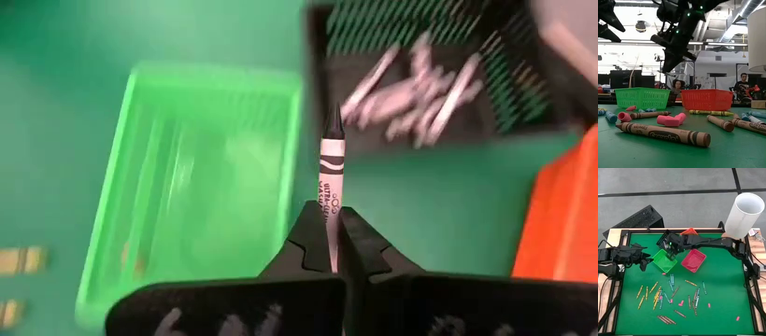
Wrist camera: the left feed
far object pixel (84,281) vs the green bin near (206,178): green bin near (206,178)
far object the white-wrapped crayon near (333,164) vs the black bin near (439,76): black bin
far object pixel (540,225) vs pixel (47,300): pixel (47,300)
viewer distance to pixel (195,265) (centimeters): 22.3
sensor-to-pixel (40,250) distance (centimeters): 23.4
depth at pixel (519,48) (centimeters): 20.5
